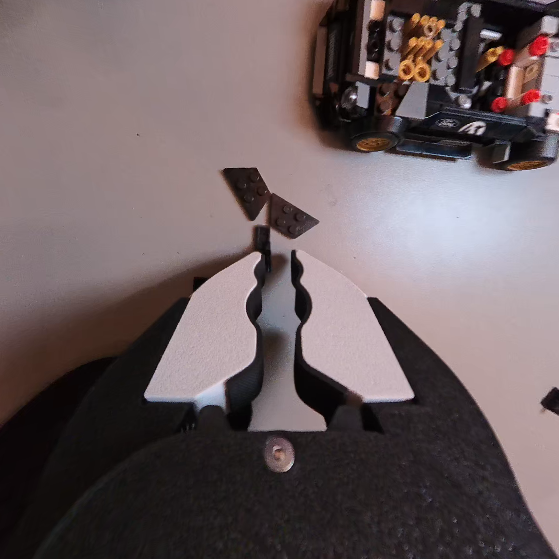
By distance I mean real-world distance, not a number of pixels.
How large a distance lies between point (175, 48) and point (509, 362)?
27.9 centimetres

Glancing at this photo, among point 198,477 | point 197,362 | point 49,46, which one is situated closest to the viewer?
point 198,477

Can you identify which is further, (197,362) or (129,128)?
(129,128)

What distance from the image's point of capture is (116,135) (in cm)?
12.8

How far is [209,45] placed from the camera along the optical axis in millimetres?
128

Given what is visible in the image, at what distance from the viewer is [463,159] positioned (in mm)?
157

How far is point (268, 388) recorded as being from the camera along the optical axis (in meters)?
0.16

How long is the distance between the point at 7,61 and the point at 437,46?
195 mm

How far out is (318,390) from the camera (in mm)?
71

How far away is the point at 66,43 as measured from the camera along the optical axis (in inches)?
4.68

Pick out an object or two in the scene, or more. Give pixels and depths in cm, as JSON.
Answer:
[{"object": "grey table", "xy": [103, 95], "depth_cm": 12.4}, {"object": "small black tile", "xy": [556, 401], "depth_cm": 18.9}, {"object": "partly stripped black lego car", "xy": [449, 84], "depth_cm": 12.1}]

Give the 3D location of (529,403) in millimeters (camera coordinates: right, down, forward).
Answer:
(180, 89, 191)

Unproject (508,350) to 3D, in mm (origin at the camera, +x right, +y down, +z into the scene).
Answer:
(158, 48, 182)

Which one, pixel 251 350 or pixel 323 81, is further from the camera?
pixel 323 81

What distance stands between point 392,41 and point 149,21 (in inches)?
4.53

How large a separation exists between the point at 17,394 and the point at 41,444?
0.110ft

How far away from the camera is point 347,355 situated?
7.4 cm

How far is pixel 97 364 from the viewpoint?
138 millimetres
